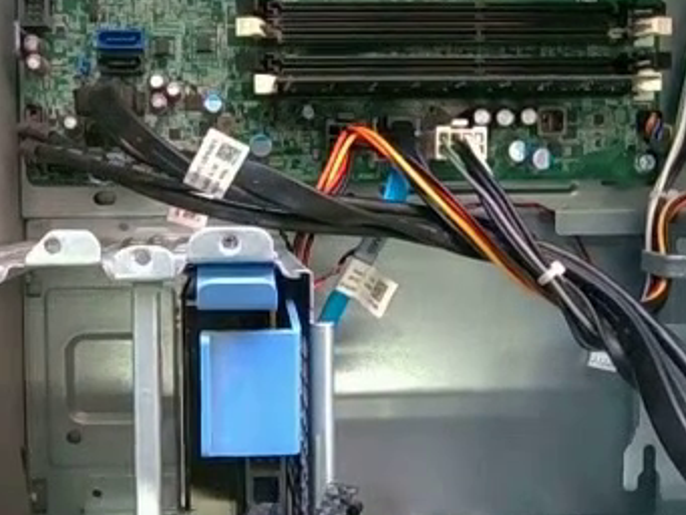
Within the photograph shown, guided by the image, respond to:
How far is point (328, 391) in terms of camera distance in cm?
17.9

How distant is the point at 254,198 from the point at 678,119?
0.581ft

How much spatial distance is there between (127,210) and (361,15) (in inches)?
4.56

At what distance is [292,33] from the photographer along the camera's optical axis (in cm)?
28.7

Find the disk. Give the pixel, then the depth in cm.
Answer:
(254, 385), 16.5 cm

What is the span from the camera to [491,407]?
0.340 meters

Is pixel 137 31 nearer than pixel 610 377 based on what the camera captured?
Yes

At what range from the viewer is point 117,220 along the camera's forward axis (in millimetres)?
305

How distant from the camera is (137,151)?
9.43 inches

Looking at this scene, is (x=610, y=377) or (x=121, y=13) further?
(x=610, y=377)

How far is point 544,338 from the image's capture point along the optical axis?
0.341 m

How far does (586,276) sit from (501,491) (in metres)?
0.120

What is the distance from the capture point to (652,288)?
302mm

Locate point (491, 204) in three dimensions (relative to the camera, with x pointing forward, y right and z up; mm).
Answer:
(264, 47, 17)

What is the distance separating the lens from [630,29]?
0.994 ft

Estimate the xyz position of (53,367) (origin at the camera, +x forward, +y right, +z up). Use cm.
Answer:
(30.7, -11.5, -4.4)

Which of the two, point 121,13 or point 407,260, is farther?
point 407,260

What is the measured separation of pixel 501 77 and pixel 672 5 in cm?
10.2

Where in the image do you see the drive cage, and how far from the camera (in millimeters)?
(89, 401), 310 millimeters
